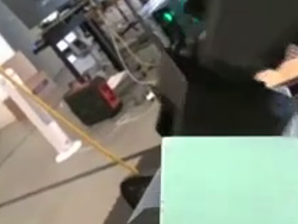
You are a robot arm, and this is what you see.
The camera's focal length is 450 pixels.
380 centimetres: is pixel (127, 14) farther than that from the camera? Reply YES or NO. YES
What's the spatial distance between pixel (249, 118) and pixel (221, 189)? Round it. 8 centimetres
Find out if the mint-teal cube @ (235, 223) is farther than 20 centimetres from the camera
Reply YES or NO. NO
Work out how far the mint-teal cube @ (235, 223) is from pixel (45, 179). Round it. 406 centimetres
